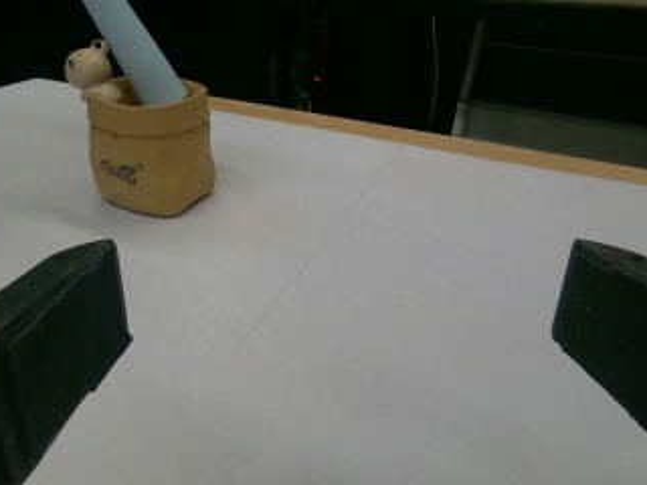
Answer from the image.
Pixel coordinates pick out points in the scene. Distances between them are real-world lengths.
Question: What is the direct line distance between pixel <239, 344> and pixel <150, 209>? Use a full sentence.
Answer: From pixel <239, 344> to pixel <150, 209> it is 13.2 cm.

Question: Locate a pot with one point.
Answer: <150, 152>

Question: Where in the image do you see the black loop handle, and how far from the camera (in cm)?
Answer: The camera can't see the black loop handle from here.

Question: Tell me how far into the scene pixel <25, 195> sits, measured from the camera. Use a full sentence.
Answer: The depth of pixel <25, 195> is 31.3 cm.

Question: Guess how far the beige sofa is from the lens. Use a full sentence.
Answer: I can't see the beige sofa here.

